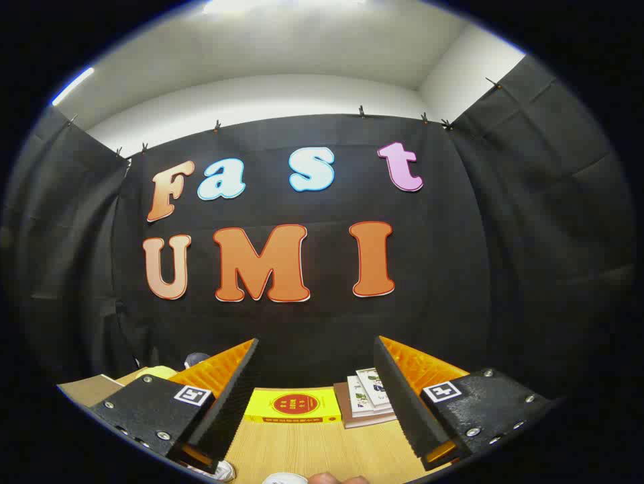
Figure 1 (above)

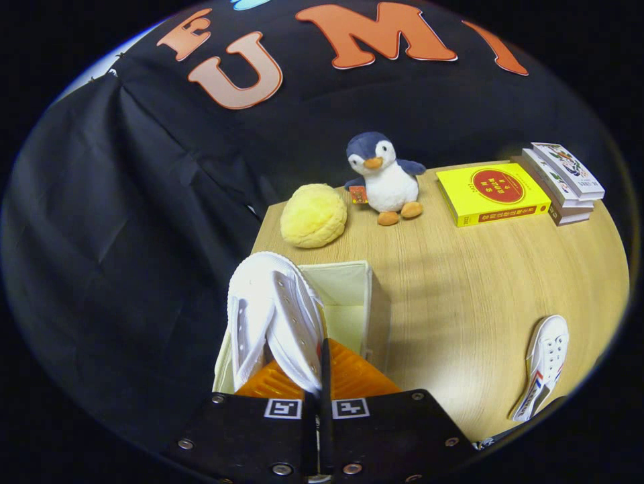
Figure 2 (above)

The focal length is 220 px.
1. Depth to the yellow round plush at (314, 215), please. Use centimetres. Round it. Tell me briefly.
Estimated at 45 cm.
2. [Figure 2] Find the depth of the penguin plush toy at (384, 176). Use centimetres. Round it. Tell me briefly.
About 42 cm.
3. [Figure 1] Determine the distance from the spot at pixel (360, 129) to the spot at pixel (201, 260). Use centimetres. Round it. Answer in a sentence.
The distance is about 103 cm.
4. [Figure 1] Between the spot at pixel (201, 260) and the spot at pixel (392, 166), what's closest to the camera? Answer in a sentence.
The spot at pixel (201, 260) is closer.
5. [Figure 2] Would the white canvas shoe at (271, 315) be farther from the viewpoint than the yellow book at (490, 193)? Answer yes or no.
No
